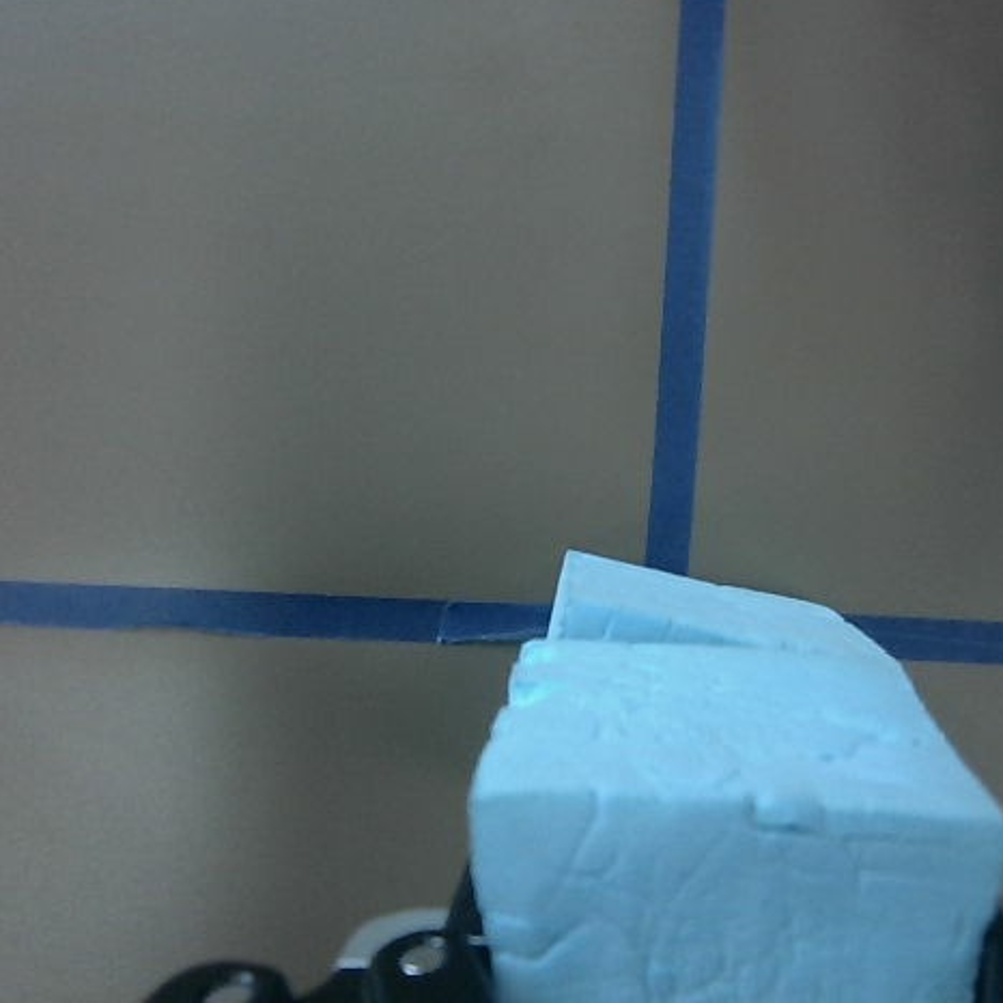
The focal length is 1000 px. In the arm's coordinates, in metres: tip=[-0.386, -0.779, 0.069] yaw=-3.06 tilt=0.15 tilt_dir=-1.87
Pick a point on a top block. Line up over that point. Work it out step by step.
Top block: pixel (739, 831)
Where the gripper would land: (703, 848)
Offset right in the image ~ 0.000 m
Offset up in the image ~ 0.015 m
Image right, in the arm's axes = (cos(yaw), sin(yaw)) = (cos(-3.06), sin(-3.06)) = (-0.997, -0.082)
Image up, in the arm's axes = (-sin(yaw), cos(yaw)) = (0.082, -0.997)
Move = offset right * image right + offset up * image up = 0.000 * (-0.997, -0.082) + 0.015 * (0.082, -0.997) = (0.001, -0.015) m
New position = tip + move = (-0.386, -0.779) + (0.001, -0.015) = (-0.385, -0.794) m
Distance to move = sqrt(0.001**2 + (-0.015)**2) = 0.015 m
Already lined up (within 0.02 m)? 0.015 < 0.02, so yes
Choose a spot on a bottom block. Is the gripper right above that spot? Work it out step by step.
Bottom block: pixel (683, 608)
Where the gripper would land: (703, 848)
Offset right in the image ~ 0.002 m
Offset up in the image ~ 0.035 m
Image right, in the arm's axes = (cos(yaw), sin(yaw)) = (cos(-3.06), sin(-3.06)) = (-0.997, -0.082)
Image up, in the arm's axes = (-sin(yaw), cos(yaw)) = (0.082, -0.997)
Move = offset right * image right + offset up * image up = 0.002 * (-0.997, -0.082) + 0.035 * (0.082, -0.997) = (0.001, -0.035) m
New position = tip + move = (-0.386, -0.779) + (0.001, -0.035) = (-0.385, -0.814) m
Distance to move = sqrt(0.001**2 + (-0.035)**2) = 0.035 m
Lined up (within 0.02 m)? 0.035 >= 0.02, so no
